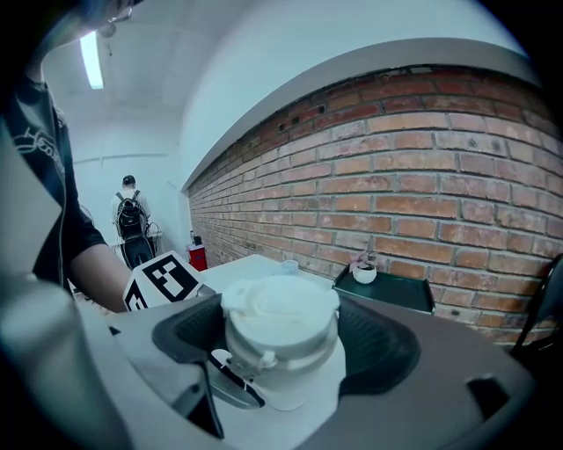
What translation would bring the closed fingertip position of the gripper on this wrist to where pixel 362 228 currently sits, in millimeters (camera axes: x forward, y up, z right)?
(251, 51, 248)

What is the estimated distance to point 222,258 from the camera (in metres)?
1.189

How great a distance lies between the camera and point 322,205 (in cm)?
43.9

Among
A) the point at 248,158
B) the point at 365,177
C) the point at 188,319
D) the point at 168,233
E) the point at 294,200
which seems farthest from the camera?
the point at 168,233

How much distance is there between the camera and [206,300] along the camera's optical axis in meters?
0.074

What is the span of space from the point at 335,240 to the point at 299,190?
0.229m

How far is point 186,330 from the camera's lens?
0.153 feet

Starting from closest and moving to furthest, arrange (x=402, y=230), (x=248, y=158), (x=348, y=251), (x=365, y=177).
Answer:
(x=402, y=230), (x=365, y=177), (x=348, y=251), (x=248, y=158)

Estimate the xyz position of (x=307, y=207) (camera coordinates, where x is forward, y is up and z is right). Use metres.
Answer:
(0.482, 0.076, 0.096)

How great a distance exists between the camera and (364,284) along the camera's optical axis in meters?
0.293

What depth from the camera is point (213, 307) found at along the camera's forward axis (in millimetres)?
71

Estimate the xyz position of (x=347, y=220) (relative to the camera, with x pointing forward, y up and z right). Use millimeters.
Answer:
(388, 26, 204)

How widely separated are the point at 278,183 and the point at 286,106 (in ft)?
1.145

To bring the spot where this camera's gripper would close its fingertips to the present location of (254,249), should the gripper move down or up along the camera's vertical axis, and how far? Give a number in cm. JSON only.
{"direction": "down", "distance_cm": 6.9}

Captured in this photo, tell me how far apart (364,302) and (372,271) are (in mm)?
282

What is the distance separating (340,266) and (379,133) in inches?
16.94

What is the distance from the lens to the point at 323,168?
414 mm

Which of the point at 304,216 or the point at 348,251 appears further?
the point at 304,216

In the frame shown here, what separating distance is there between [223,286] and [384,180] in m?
0.608

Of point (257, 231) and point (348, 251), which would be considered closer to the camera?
point (348, 251)

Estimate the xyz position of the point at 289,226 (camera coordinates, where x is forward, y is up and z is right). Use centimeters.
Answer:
(55.3, 0.9, 3.5)

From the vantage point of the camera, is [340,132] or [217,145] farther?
[217,145]

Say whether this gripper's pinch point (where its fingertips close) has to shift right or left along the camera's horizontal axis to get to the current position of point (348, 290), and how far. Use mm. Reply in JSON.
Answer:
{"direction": "right", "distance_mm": 169}

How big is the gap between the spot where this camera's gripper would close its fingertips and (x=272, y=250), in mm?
547

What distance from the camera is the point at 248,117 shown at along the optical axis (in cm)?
47.0

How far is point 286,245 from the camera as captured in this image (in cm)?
58.0

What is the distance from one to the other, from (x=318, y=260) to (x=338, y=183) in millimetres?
282
